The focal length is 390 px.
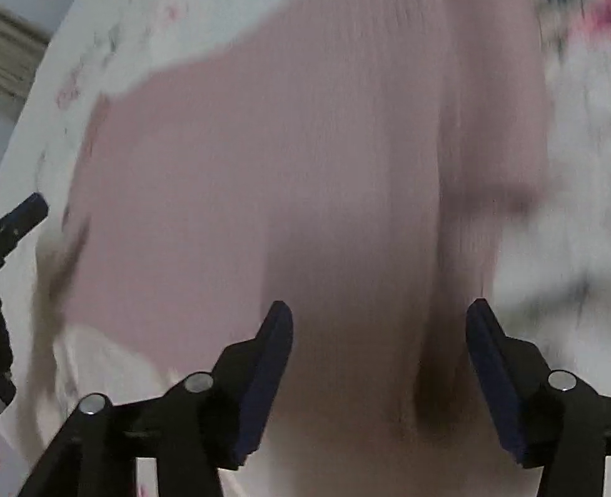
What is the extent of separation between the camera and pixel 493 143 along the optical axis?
136 mm

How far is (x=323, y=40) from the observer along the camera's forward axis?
21.2 cm

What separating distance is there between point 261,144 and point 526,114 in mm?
157

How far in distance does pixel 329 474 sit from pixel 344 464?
11 millimetres

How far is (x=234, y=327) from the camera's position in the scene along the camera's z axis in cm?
21.6

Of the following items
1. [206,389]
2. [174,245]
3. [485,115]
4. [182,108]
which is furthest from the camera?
[182,108]

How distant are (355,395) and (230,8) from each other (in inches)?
14.64

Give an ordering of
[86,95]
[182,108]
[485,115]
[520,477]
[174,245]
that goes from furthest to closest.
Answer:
[86,95] → [182,108] → [174,245] → [485,115] → [520,477]

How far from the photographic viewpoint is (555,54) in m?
0.138

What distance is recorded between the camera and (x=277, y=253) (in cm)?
20.5

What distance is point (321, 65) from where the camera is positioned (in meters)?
0.210

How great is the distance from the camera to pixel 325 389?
17.1cm

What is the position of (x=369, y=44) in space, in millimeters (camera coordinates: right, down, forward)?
(32, -111, 186)

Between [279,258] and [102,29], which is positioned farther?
[102,29]

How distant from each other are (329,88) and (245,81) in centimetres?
9.2

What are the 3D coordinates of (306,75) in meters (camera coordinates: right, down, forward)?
(-0.002, -0.104, 0.218)

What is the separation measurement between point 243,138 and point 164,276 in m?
0.117

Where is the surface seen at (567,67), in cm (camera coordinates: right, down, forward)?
(12.0, -8.4, 13.3)

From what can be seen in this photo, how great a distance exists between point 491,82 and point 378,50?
0.069m

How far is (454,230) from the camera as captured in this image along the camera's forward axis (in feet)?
0.480

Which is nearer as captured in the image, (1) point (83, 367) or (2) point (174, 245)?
(2) point (174, 245)

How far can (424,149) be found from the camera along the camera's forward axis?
6.23 inches
